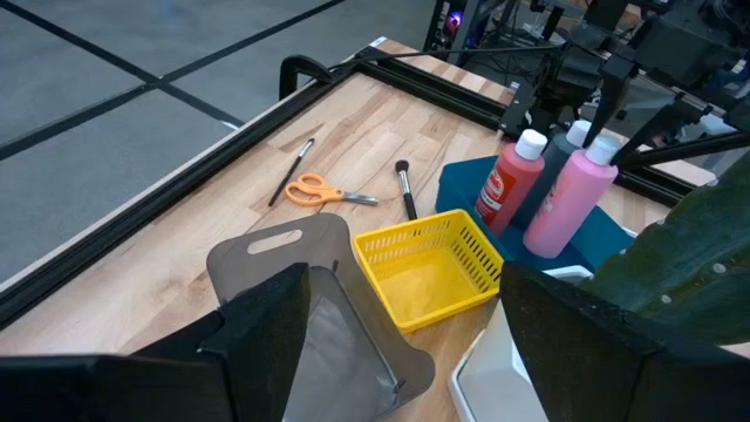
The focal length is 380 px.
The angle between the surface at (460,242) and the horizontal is 79°.
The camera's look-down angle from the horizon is 46°.
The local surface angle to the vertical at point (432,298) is 87°.
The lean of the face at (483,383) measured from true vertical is 7°.
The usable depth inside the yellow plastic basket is 5.6 centimetres.
